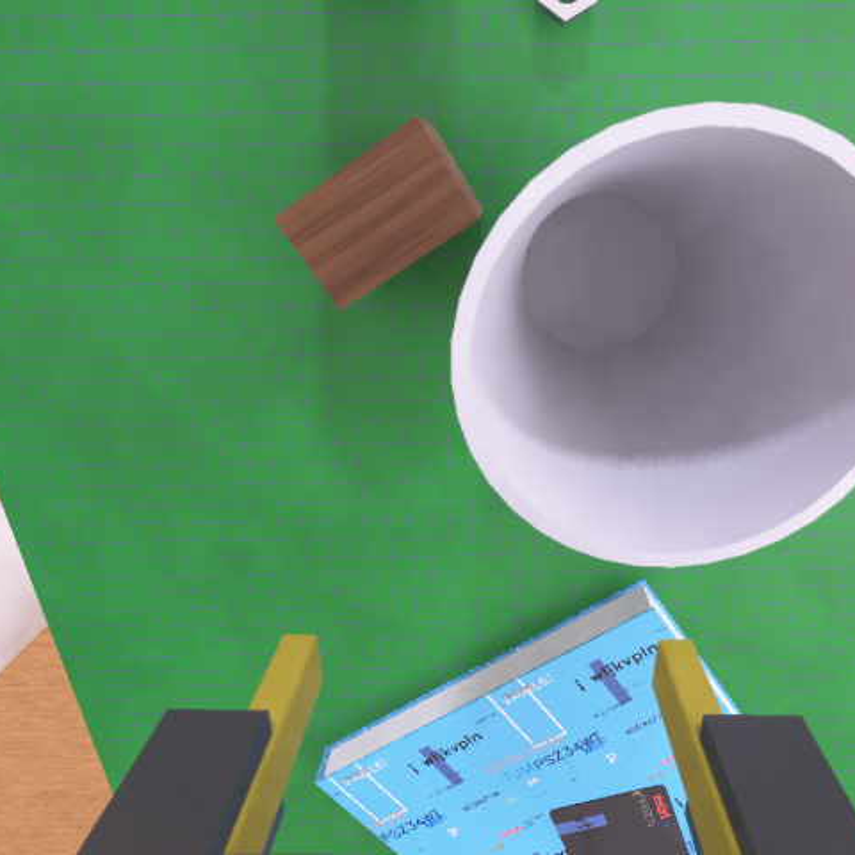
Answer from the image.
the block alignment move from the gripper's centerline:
2.7 cm left / 9.4 cm up.
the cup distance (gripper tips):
10.7 cm.
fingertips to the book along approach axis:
8.0 cm.
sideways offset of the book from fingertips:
1.2 cm right.
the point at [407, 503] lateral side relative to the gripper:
Left.
